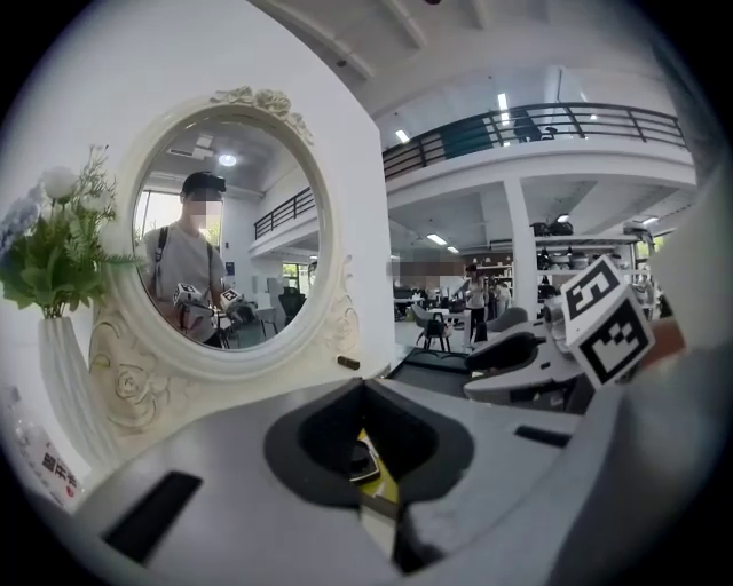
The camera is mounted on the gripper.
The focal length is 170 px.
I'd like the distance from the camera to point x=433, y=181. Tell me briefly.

From where the picture was taken, point x=433, y=181 is about 236.8 cm away.

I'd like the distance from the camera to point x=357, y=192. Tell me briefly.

From where the picture was taken, point x=357, y=192 is about 61.4 cm away.

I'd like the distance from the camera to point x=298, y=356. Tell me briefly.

From where the picture was taken, point x=298, y=356 is about 39.8 cm away.

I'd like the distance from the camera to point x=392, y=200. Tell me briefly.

From where the picture was taken, point x=392, y=200 is about 292.6 cm away.

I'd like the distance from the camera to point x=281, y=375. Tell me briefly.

From where the picture was taken, point x=281, y=375 is about 35.8 cm away.

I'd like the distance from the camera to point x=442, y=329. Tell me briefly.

From where the picture was taken, point x=442, y=329 is about 195.4 cm away.

